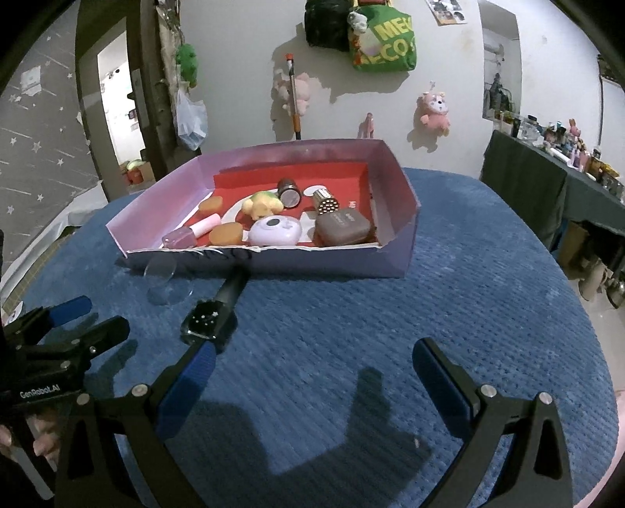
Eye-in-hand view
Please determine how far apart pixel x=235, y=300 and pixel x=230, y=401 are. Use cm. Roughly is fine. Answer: About 8 cm.
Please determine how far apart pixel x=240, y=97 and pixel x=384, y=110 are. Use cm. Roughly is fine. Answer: About 82 cm.
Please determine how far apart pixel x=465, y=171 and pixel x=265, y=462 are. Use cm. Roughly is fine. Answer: About 162 cm.
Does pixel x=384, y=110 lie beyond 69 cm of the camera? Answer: Yep.
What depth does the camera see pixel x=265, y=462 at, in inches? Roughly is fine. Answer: About 4 in.
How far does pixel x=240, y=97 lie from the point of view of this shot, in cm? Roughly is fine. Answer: About 108 cm.
